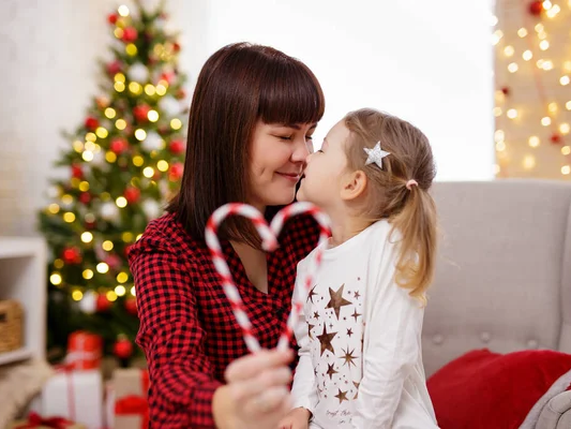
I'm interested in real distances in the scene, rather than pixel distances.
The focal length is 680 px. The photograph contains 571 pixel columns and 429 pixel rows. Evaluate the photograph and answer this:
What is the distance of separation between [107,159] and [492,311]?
214cm

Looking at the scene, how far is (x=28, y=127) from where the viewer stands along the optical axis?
12.0 feet

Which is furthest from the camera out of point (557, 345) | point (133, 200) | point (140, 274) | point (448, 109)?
point (448, 109)

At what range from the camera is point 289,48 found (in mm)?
4457

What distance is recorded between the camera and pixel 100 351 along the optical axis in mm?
3395

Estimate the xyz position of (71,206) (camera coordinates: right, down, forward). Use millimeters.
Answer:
(-1092, -41, 3467)

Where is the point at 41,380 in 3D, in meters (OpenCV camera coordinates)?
(-1.02, 0.69, 2.85)

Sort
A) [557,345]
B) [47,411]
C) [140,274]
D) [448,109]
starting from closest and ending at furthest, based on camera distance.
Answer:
[140,274] < [557,345] < [47,411] < [448,109]

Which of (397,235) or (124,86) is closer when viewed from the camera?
(397,235)

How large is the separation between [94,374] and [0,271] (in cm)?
63

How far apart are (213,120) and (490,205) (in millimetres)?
1079

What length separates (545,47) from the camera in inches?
148

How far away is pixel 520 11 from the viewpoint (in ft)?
12.5

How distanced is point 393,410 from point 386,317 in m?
0.18

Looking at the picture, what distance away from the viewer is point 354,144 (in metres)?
1.49

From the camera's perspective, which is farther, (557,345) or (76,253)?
(76,253)

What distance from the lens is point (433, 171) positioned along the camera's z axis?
1523 mm

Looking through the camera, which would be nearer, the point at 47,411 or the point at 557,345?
the point at 557,345

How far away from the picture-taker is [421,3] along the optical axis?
4076 mm

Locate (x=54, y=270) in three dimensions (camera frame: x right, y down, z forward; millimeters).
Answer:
(-1169, 284, 3438)

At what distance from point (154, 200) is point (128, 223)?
185 millimetres

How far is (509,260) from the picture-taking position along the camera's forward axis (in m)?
2.11

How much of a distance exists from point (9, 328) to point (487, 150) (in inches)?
109
